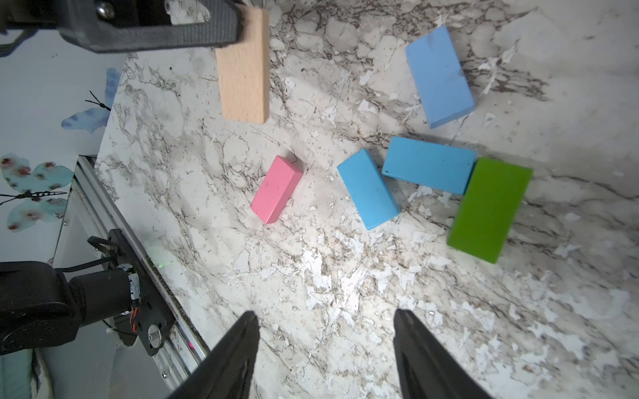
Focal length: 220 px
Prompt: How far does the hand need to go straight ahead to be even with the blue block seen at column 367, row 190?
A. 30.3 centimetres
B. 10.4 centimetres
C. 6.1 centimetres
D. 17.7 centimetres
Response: B

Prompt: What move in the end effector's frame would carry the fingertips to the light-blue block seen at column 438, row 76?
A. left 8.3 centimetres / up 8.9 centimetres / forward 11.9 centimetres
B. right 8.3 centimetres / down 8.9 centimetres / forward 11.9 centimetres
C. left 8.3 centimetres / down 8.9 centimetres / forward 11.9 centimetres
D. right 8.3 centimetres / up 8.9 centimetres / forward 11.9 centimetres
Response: D

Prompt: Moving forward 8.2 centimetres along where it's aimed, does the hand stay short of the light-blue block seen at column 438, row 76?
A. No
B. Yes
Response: B

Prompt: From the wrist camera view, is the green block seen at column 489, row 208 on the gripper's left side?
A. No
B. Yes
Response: A

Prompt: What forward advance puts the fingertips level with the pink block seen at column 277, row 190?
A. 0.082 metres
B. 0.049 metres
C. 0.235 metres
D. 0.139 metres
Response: D

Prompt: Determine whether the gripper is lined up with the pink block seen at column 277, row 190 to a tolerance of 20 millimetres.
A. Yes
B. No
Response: B

